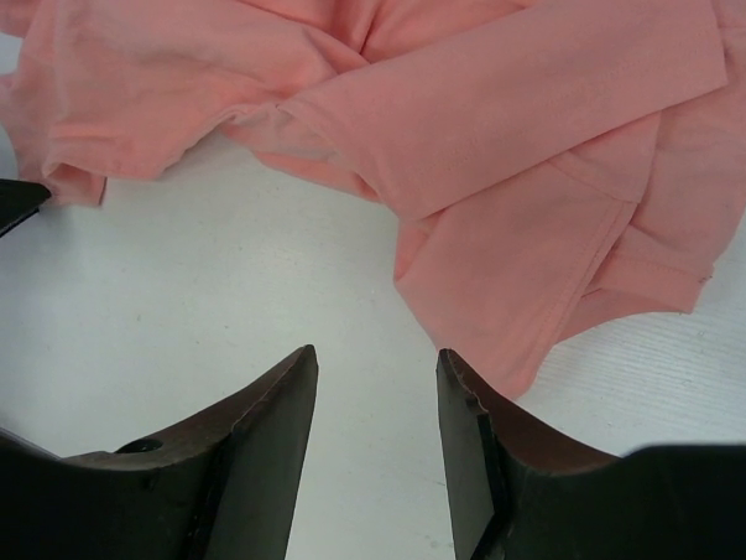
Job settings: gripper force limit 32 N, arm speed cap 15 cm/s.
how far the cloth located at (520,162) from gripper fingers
150 mm
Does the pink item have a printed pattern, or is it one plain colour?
It is one plain pink colour with no printed pattern.
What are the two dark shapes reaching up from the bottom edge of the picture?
They are the two fingers of the gripper.
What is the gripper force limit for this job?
32 N
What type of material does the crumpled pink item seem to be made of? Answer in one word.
Fabric
